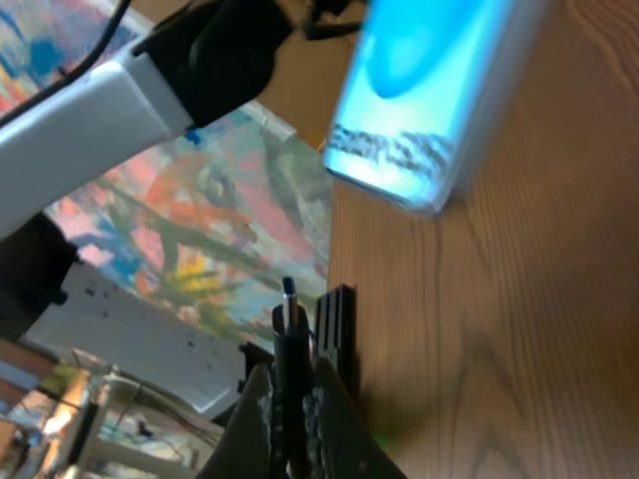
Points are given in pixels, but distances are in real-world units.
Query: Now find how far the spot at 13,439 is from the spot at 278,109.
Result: 286.2 cm
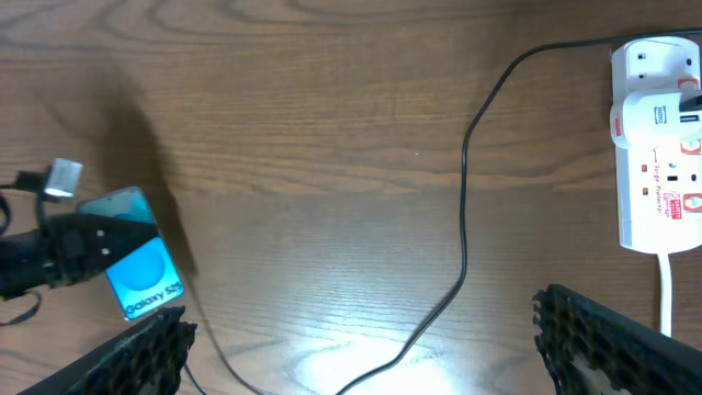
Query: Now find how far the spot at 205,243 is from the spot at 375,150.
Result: 25.2 cm
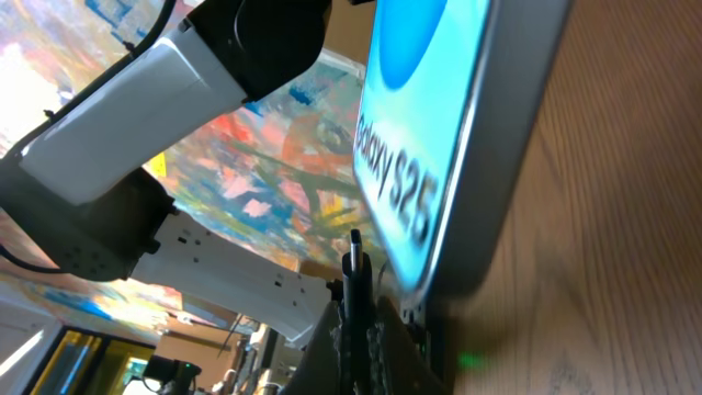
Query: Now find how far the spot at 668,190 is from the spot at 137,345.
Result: 482.9 cm
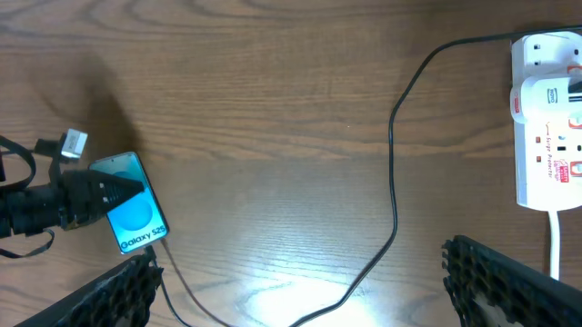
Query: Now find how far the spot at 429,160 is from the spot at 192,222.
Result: 35.5 cm
